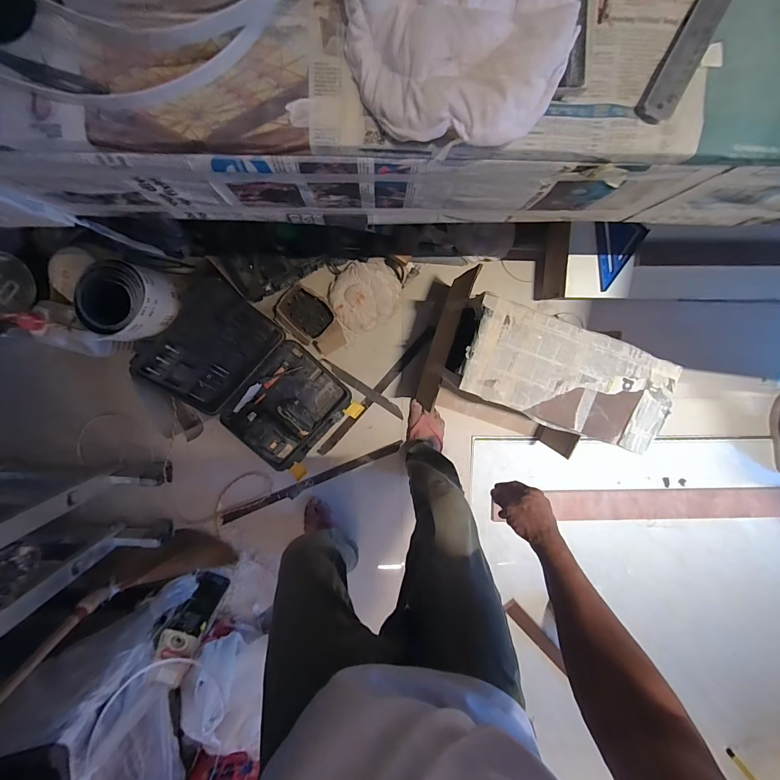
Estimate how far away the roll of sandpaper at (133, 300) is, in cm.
84.6
